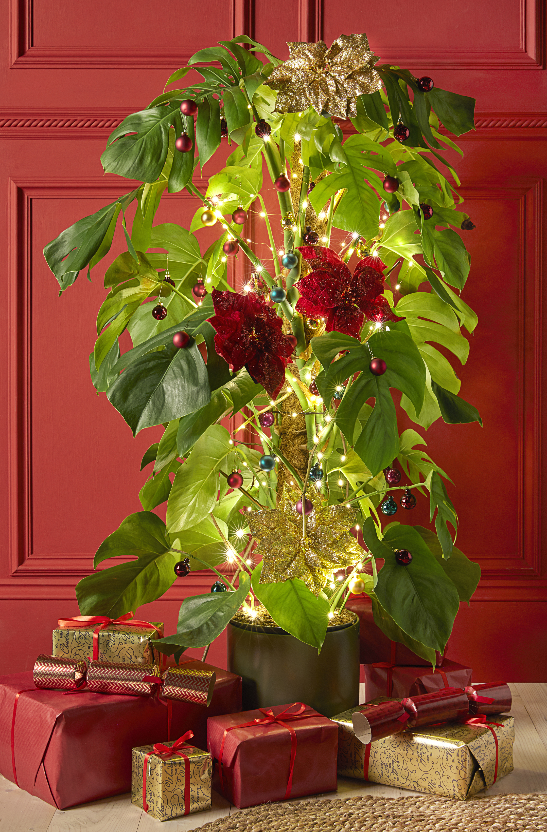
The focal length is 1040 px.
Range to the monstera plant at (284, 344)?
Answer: I'd estimate 179.7 centimeters.
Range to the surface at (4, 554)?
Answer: I'd estimate 255.2 centimeters.
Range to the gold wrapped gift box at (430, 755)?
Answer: I'd estimate 183.9 centimeters.
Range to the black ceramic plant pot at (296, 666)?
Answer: I'd estimate 193.2 centimeters.
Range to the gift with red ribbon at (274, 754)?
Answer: I'd estimate 179.7 centimeters.
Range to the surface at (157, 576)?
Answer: I'd estimate 197.9 centimeters.
